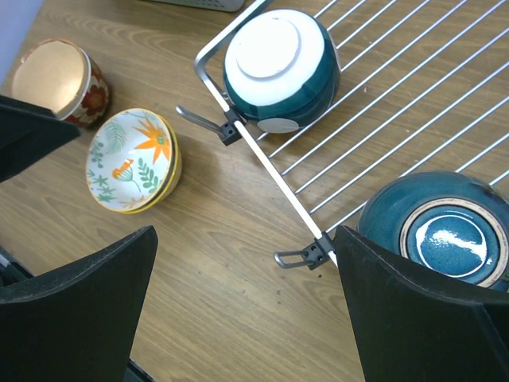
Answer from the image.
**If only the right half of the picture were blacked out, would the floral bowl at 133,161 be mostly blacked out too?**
no

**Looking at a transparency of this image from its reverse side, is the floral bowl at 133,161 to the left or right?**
right

